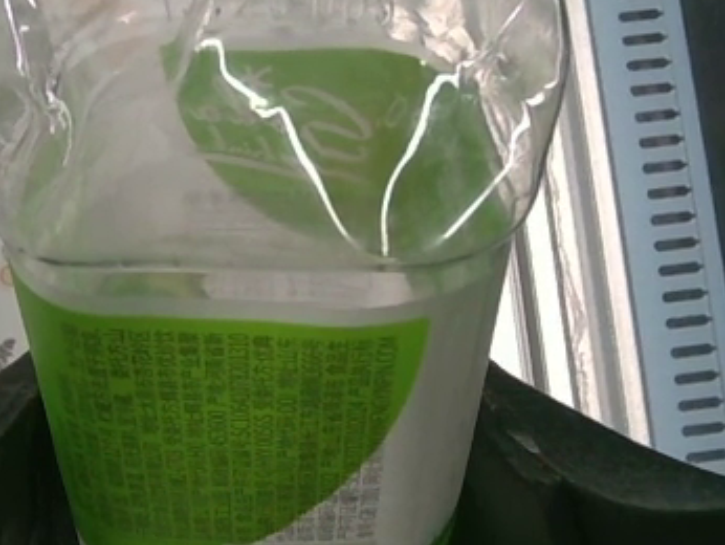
Q: Estimate the distance that separates the surface at [627, 346] and the surface at [300, 439]. Use meters.
A: 0.303
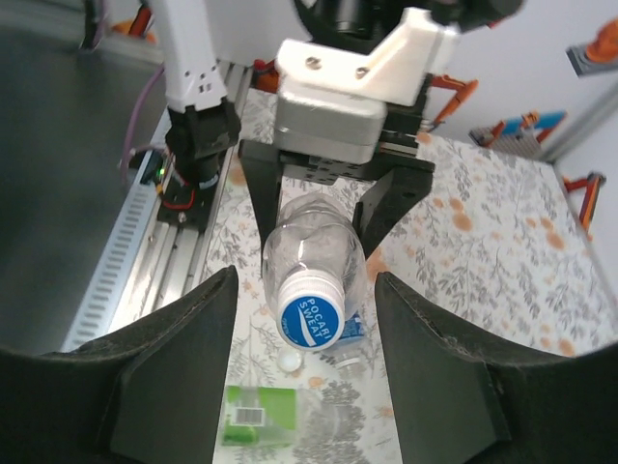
Q: Estimate the distance that separates the surface at [516, 152] and the surface at [529, 303]. Use meters.
A: 0.456
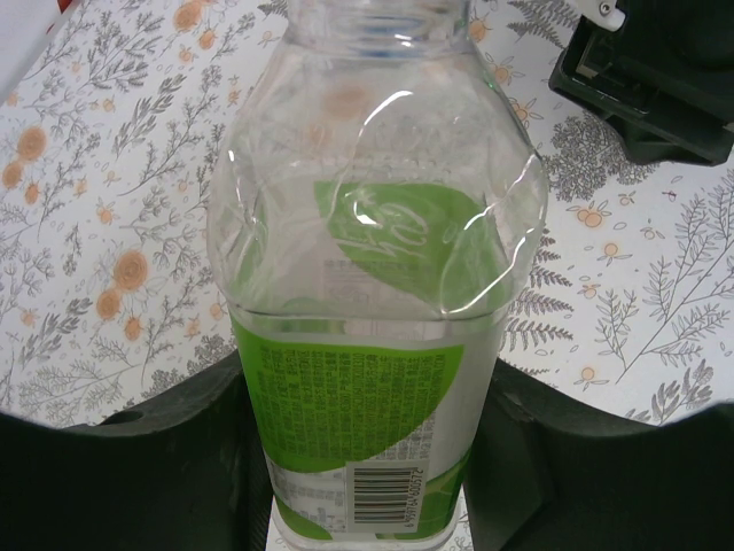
Q: Estimate the distance that separates the surface at [517, 467] and the surface at [219, 321]. Use meters.
A: 0.362
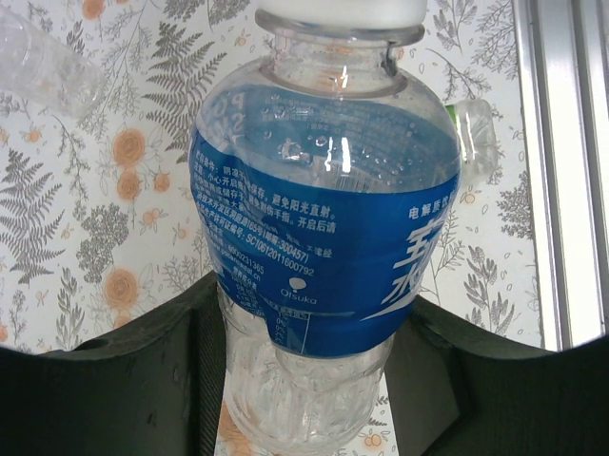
Q: Estimate the distance that separates the surface at [202, 192] and the surface at [69, 28]. Use meters.
A: 0.473
